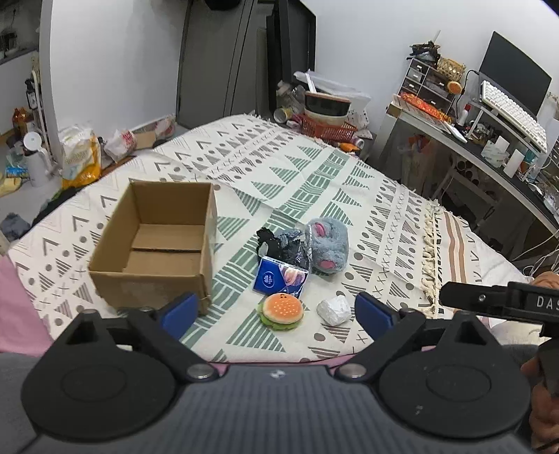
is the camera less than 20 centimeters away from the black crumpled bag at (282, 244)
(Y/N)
N.

